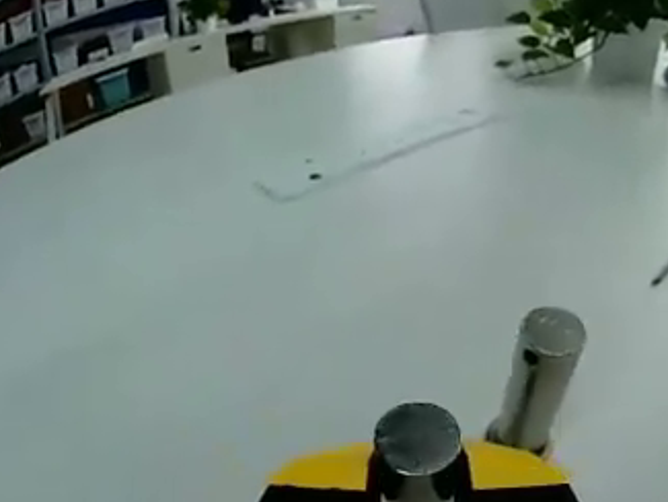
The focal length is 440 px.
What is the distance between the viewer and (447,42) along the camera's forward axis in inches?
38.06

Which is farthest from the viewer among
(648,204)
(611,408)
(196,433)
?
(648,204)

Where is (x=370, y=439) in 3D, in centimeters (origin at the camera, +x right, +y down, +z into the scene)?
(1.3, 7.3, 15.8)

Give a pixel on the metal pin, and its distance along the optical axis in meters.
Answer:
(418, 455), 0.087 meters

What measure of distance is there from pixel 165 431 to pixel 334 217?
18.2cm

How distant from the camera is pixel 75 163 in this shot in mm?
528

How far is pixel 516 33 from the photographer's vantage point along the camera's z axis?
109.5 cm

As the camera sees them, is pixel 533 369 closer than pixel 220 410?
Yes

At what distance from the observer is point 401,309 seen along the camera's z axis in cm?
21.7

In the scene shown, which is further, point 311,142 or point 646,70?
point 646,70

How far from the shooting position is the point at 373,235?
27.6cm

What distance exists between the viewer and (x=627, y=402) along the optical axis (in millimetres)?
145

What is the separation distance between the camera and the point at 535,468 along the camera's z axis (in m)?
0.082

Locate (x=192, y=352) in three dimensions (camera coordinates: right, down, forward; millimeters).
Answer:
(-74, 51, 210)

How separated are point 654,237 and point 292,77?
65.4 cm

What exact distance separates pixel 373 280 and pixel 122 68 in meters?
4.780

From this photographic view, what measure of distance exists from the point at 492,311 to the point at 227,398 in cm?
13.4

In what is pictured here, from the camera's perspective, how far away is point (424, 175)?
34.0 centimetres
